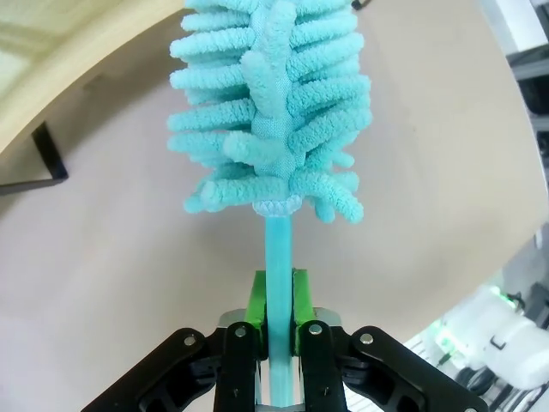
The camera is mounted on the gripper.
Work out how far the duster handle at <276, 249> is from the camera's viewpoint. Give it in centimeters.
Looks like 11.5 cm.
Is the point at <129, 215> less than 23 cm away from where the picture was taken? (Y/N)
N.
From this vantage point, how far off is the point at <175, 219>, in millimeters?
Roughly 326 mm from the viewpoint.
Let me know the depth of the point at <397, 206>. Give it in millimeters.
It's 353 mm away.
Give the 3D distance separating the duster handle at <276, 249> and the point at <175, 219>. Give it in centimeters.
My estimate is 23.7 cm.
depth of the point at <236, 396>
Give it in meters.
0.076 m from the camera.
